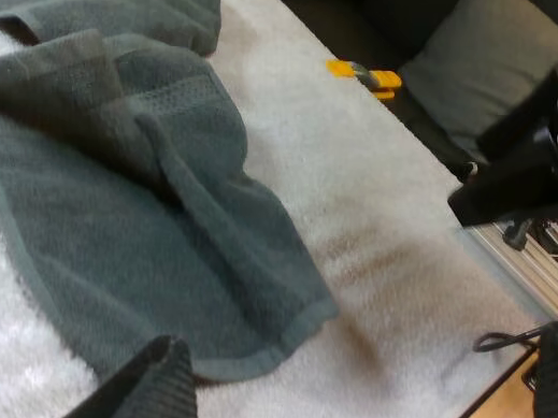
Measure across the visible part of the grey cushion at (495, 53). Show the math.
True size ~ 27.5 cm
Edge pixels: (439, 121), (535, 7)
Size in pixels = sqrt((535 - 439)**2 + (121 - 7)**2) = 149 px
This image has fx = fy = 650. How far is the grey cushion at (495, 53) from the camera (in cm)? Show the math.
Distance from the camera = focal length * true size / size in pixels = 650 * 27.5 / 149 = 120.0 cm
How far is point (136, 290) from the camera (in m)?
0.383
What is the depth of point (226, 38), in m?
0.692
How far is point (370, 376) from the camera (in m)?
0.411
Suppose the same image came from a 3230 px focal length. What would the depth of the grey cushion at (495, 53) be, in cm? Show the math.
Distance from the camera = focal length * true size / size in pixels = 3230 * 27.5 / 149 = 596.1 cm
